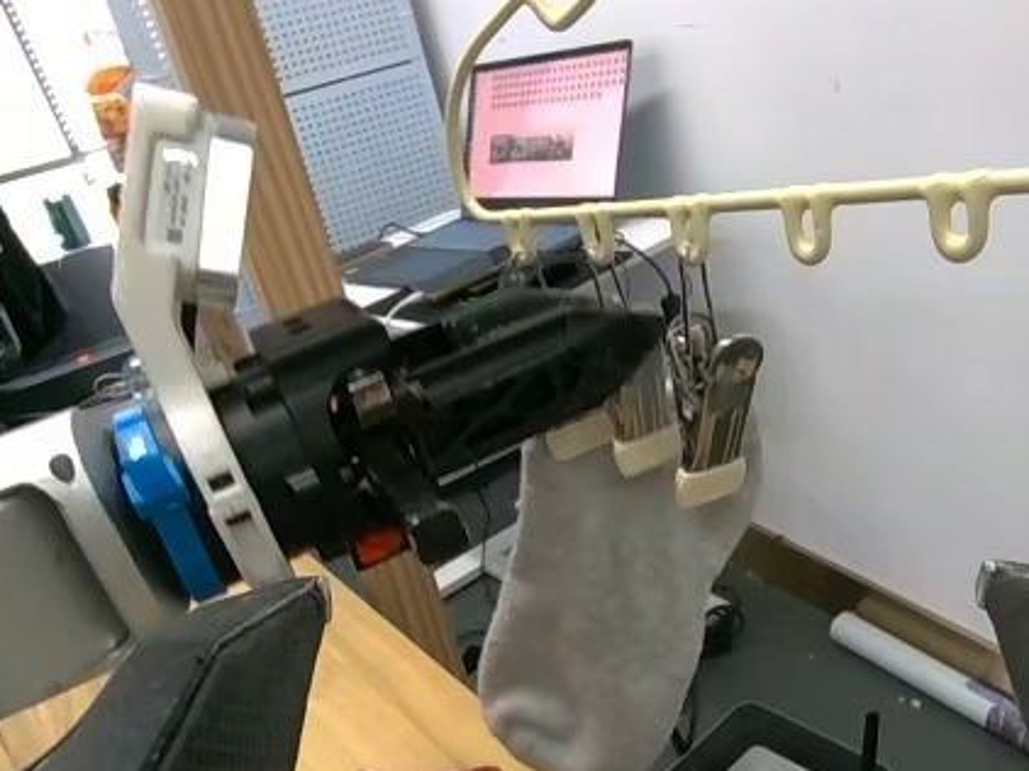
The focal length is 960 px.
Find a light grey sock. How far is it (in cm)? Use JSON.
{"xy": [601, 618], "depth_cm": 34.1}
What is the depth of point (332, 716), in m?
0.53
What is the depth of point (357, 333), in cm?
22.2
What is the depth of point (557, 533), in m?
0.31
